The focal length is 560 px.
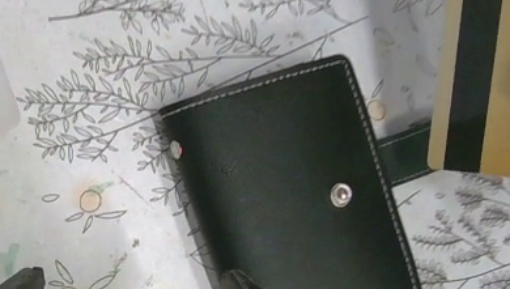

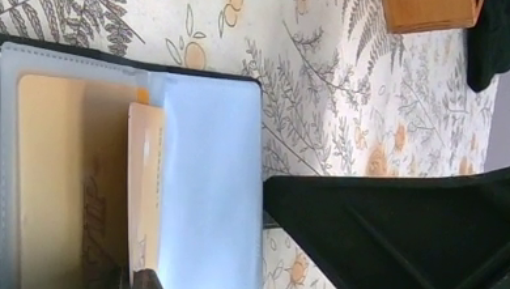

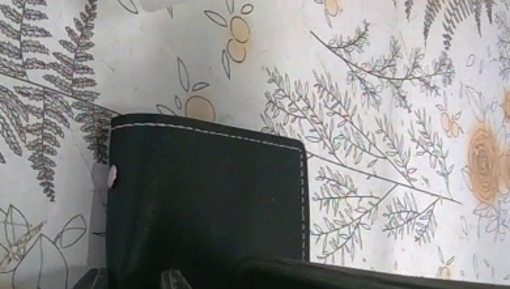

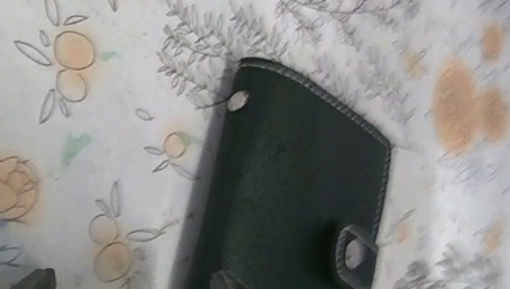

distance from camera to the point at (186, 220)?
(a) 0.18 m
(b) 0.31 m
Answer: (a) 0.18 m
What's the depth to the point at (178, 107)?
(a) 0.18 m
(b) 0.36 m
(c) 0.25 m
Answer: (a) 0.18 m
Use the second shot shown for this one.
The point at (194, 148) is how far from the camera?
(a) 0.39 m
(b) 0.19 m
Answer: (b) 0.19 m
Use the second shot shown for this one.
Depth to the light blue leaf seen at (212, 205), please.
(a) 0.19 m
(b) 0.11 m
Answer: (a) 0.19 m
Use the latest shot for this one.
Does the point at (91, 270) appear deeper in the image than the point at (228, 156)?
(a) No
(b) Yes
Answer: (a) No
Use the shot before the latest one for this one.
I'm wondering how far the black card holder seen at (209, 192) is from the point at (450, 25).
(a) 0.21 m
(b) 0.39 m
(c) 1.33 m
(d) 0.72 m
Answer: (a) 0.21 m
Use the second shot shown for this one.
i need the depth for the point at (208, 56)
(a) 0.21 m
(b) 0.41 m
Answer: (a) 0.21 m
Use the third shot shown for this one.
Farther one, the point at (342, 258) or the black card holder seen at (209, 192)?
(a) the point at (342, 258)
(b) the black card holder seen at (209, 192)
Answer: (a) the point at (342, 258)
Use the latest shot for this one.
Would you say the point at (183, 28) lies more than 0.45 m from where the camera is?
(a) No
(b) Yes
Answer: (a) No
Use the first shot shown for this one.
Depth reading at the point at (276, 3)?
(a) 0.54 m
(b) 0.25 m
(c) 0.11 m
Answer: (b) 0.25 m
